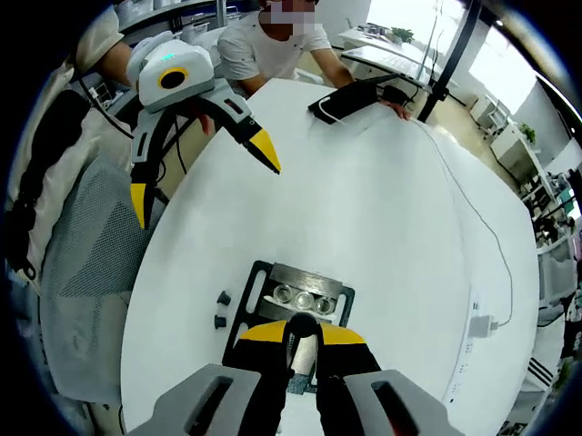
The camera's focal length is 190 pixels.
is the surface at (x=183, y=124) closer than 200 cm to the camera
Reply YES or NO. YES
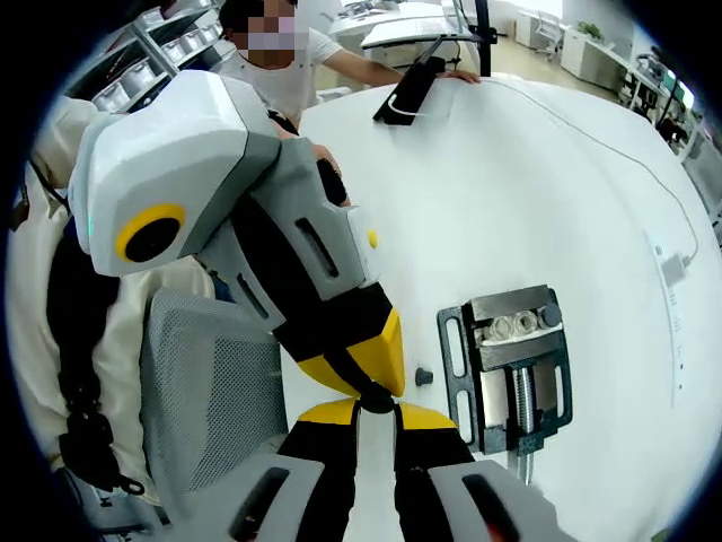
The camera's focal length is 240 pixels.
is the surface at (x=481, y=419) closer than 40 cm to the camera
Reply YES or NO. YES
